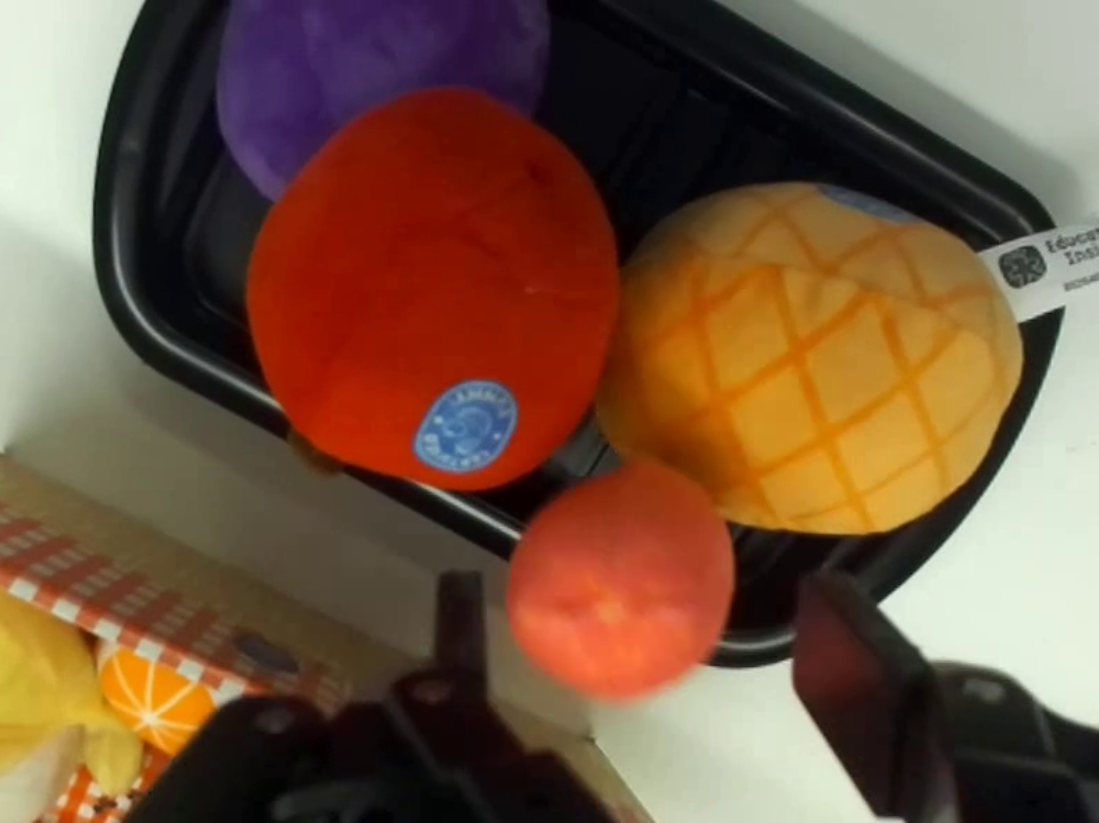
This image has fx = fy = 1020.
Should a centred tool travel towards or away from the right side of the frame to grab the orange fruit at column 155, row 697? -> away from
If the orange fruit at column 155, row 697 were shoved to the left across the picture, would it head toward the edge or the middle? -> the edge
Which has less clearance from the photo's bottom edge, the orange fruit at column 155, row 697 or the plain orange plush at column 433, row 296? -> the orange fruit
